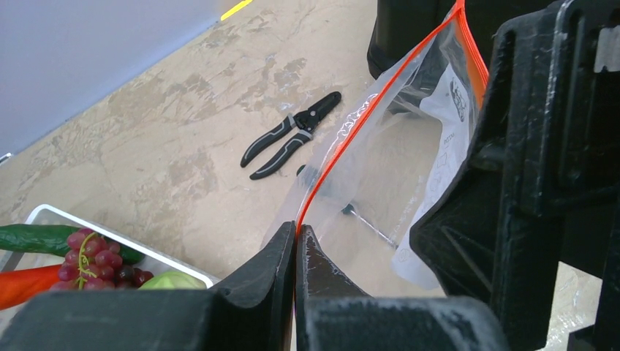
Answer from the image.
In the comparison between pixel (561, 118) and pixel (161, 91), the closer to the camera is pixel (561, 118).
In camera coordinates, pixel (104, 171) has a depth of 0.520 metres.
Given pixel (34, 216) and pixel (445, 207), the farther one from the lens is pixel (34, 216).
Of pixel (426, 181) and pixel (450, 295), the more remote from the camera is pixel (426, 181).
In the real scene, pixel (426, 181) and pixel (104, 171) are separated by 0.506 metres, point to point.
